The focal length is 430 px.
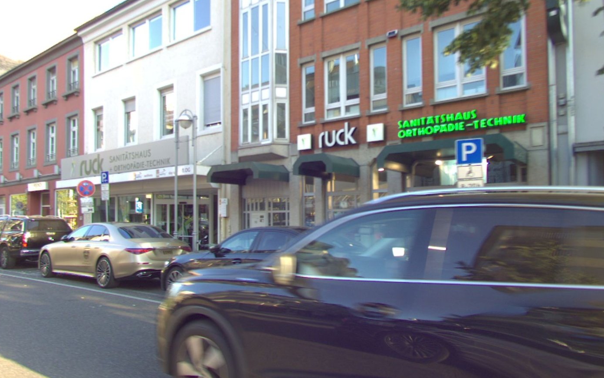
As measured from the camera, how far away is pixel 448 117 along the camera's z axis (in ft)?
32.1

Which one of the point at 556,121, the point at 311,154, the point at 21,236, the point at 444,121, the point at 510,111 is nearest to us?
the point at 556,121

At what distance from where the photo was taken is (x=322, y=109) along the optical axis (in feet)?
38.4

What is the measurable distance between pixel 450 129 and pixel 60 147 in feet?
61.9

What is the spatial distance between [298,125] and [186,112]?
202 inches

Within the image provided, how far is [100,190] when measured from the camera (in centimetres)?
1440

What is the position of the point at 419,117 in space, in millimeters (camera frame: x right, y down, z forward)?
(2707, -1604, 10158)

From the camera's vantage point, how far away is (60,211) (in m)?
21.4

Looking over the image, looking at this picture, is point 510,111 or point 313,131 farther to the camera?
point 313,131

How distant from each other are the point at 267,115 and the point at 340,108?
3557mm

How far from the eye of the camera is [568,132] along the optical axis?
8.45 m

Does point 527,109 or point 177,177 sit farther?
point 177,177

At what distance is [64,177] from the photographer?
58.5 ft

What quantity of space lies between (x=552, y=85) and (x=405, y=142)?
10.1ft

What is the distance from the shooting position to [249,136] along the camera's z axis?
45.7 feet

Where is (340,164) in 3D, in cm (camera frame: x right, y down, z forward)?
(90, -54, 1015)

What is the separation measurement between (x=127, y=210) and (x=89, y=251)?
7495mm

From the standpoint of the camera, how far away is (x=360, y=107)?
1104cm

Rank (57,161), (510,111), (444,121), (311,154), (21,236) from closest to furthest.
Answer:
(510,111) < (444,121) < (311,154) < (21,236) < (57,161)

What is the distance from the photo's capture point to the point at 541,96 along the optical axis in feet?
28.5

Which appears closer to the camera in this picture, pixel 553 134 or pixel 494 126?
pixel 553 134

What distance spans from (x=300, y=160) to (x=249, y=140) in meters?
3.99

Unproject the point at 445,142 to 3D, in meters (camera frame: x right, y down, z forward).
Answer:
(2.74, -0.86, 8.42)
